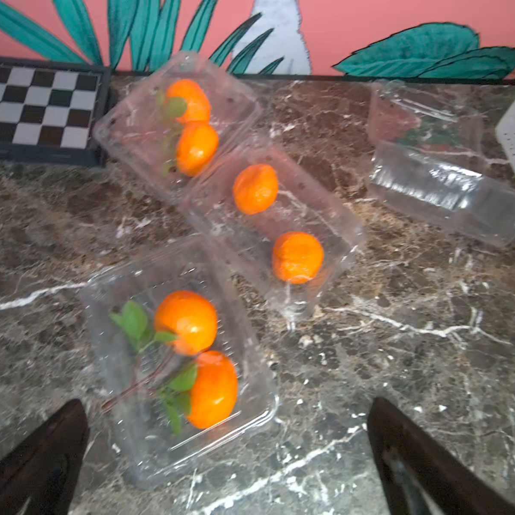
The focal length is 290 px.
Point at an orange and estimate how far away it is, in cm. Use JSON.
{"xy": [187, 315], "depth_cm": 26.9}
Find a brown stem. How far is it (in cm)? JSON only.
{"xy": [113, 401], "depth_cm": 29.4}
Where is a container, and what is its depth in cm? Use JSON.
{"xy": [161, 455], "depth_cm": 28.2}
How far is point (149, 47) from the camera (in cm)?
44.2
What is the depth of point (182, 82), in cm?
35.7
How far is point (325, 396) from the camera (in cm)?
31.3
